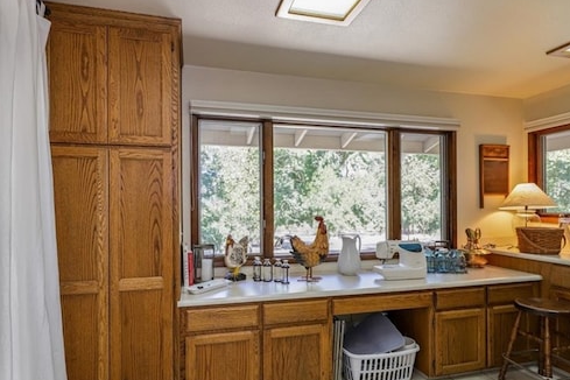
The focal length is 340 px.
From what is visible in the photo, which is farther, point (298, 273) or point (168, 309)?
point (298, 273)

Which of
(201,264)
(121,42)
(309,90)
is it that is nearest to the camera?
(121,42)

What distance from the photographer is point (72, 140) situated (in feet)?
6.38

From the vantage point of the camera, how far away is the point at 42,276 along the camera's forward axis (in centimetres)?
165

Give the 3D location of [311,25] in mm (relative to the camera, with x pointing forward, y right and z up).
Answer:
(2162, 164, 1019)

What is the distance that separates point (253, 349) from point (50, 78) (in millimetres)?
2009

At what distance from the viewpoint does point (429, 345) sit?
8.48 ft

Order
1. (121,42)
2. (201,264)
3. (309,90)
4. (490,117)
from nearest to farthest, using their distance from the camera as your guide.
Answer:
(121,42)
(201,264)
(309,90)
(490,117)

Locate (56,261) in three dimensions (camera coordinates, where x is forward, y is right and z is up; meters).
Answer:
(1.76, -1.19, -0.37)

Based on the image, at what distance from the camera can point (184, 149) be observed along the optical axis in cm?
270

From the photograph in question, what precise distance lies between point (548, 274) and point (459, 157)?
127 centimetres

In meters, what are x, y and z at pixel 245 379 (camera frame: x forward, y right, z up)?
(2.18, -0.26, -1.22)

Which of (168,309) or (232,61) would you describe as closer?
(168,309)

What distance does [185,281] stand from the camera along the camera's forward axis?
2.38 metres

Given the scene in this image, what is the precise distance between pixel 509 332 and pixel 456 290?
63 centimetres

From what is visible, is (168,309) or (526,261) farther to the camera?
(526,261)

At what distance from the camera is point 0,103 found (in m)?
1.46

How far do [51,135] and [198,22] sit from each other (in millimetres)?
1088

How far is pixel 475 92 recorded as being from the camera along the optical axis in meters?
3.49

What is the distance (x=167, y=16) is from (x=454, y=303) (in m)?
2.81

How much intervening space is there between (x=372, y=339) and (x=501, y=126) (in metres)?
2.57

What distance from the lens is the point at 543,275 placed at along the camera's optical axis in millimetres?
2799

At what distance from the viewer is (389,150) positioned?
3.30 m
